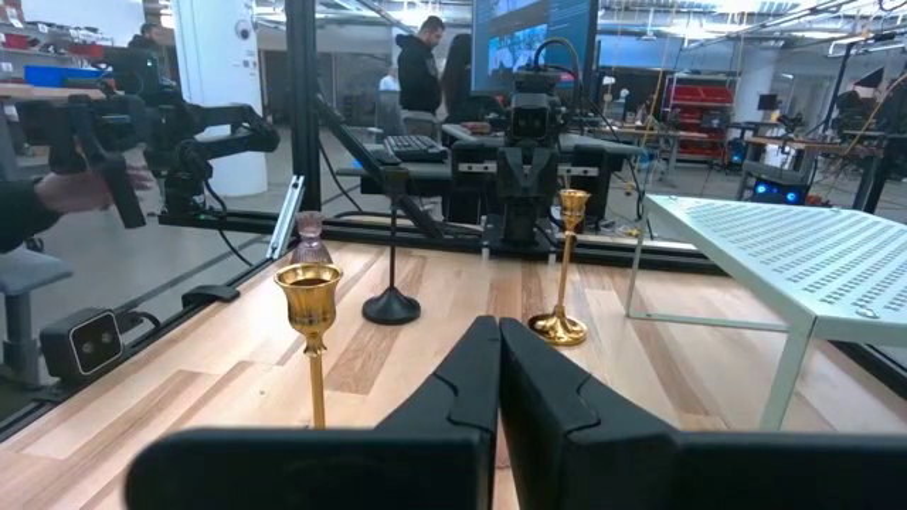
### Align with the black candlestick: left or right?
1) left
2) right
1

### Where along the depth axis is the black candlestick, counting from the camera?
1) 36.4 centimetres
2) 25.1 centimetres
3) 76.2 centimetres
4) 52.6 centimetres
4

### How far are the pincers' tips from the gold holder near (306, 281)?
1) 31.2 centimetres
2) 15.5 centimetres
3) 10.9 centimetres
4) 22.0 centimetres
2

